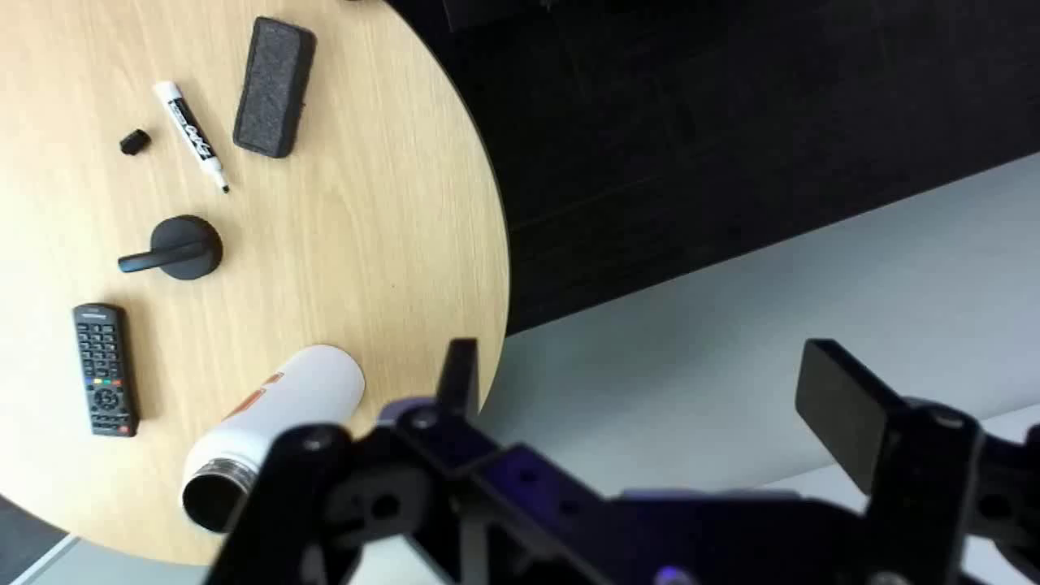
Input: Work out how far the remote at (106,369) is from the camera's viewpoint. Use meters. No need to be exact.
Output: 0.66 meters
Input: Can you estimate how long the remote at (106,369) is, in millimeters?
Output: 158 millimeters
